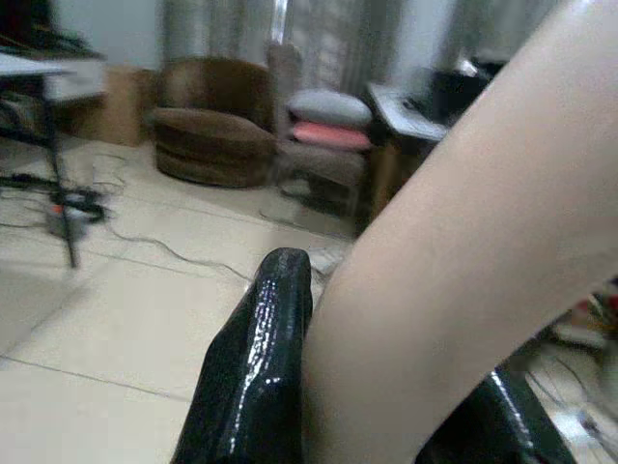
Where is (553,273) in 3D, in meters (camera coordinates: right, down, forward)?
(0.036, 0.006, 0.057)

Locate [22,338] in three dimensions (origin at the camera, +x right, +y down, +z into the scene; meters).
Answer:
(-0.722, 0.274, 0.974)

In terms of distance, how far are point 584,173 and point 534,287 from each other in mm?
18

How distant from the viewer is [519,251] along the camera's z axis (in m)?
0.057

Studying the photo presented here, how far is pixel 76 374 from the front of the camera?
0.920 metres

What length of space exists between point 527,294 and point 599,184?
18 millimetres

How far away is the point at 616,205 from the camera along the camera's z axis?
51 millimetres

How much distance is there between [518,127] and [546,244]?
0.017m

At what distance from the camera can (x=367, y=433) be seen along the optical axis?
0.059m

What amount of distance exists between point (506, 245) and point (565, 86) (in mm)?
23

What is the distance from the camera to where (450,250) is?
6.1 centimetres

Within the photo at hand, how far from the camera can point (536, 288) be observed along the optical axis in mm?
58

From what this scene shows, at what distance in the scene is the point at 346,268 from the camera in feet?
0.215

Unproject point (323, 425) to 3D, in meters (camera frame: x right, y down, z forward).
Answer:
(0.002, 0.031, 0.062)

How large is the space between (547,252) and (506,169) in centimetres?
1.3

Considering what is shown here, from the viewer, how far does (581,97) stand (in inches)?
2.04

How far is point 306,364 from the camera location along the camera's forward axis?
0.064 metres
